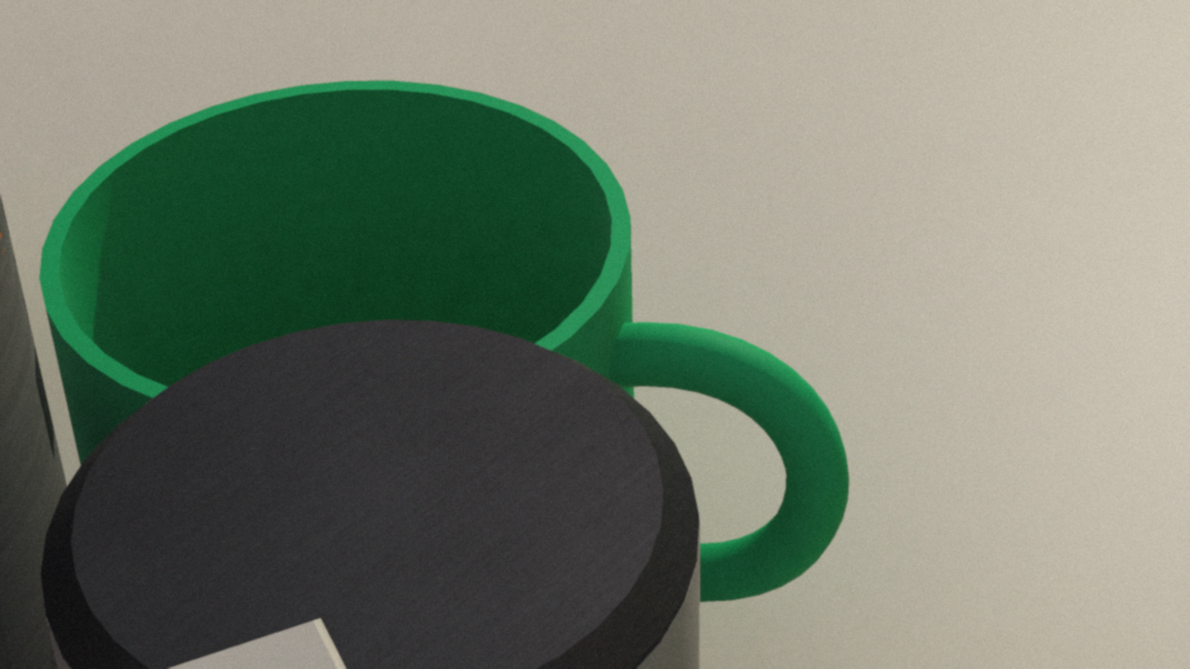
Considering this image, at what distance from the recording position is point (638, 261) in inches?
18.58

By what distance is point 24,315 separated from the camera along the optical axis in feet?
0.937

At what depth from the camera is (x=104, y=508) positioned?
0.818 feet

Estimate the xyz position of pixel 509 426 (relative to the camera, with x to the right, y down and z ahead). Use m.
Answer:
(-0.010, 0.011, 0.259)

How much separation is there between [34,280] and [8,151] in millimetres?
53

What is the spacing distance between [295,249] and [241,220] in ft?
0.042

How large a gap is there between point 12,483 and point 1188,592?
0.690 ft

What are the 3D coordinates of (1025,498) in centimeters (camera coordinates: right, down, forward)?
(7.9, 3.0, 41.0)

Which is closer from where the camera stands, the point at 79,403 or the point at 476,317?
the point at 79,403

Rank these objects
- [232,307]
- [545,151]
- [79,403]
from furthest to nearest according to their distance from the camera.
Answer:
[232,307], [545,151], [79,403]

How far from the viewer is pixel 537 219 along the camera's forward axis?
384mm

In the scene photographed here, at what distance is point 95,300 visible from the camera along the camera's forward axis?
36.5cm

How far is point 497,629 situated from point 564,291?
159mm

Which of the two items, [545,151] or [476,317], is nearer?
[545,151]

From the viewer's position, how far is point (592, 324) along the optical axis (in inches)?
13.02

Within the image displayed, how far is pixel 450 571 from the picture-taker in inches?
9.45

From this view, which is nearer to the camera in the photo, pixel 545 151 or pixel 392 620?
pixel 392 620

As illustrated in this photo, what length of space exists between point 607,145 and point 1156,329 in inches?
5.20

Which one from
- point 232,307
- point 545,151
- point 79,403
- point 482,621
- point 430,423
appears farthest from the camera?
point 232,307

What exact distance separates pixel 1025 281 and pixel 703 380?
14.6cm

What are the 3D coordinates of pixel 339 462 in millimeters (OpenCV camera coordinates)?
(-29, 15, 255)

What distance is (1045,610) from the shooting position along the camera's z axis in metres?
0.387

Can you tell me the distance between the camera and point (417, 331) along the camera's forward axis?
27.4 centimetres
